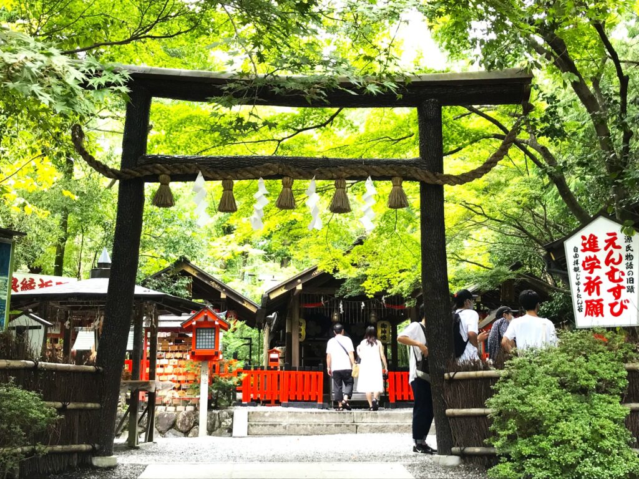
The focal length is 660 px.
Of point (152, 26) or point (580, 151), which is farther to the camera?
point (580, 151)

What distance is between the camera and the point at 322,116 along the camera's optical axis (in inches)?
438

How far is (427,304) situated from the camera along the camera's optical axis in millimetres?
7953

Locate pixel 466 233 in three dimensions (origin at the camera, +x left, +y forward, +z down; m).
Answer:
(-3.36, 15.19, -0.14)

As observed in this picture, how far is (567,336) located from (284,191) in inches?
145

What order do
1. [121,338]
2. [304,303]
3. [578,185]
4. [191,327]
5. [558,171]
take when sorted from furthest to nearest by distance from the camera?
[304,303]
[191,327]
[578,185]
[558,171]
[121,338]

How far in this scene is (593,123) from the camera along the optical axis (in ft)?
34.9

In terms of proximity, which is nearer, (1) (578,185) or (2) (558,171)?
(2) (558,171)

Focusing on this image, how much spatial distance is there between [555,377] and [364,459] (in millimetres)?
2995

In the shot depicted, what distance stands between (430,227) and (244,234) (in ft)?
23.3

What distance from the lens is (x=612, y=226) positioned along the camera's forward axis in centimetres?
800

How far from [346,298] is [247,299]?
9.94 feet

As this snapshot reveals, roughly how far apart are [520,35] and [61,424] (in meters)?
6.85

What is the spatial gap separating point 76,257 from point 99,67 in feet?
52.8

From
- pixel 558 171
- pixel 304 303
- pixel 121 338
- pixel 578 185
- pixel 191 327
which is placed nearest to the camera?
pixel 121 338

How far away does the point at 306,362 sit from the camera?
22000mm

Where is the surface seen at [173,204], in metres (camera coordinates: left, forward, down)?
(1.86, 8.43, -0.44)

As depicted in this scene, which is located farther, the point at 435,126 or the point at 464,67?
the point at 464,67

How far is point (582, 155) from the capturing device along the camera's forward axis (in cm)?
1012

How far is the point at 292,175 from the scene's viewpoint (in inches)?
321

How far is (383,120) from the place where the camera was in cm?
1244

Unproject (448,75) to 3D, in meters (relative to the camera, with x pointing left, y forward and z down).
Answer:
(-1.58, 8.17, -2.02)

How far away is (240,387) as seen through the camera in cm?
1856
